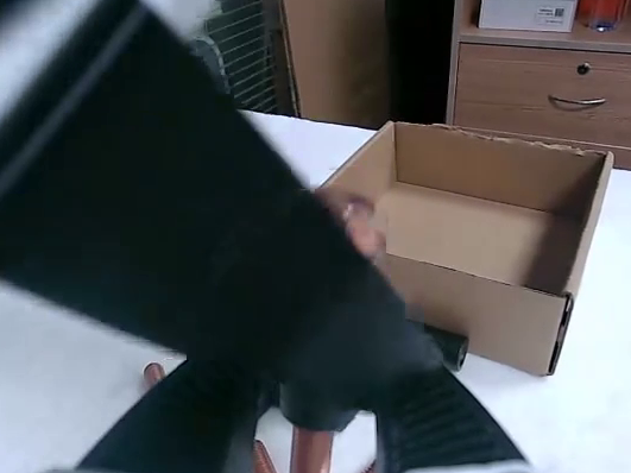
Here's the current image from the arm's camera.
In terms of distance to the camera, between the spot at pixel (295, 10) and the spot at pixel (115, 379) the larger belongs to the spot at pixel (295, 10).
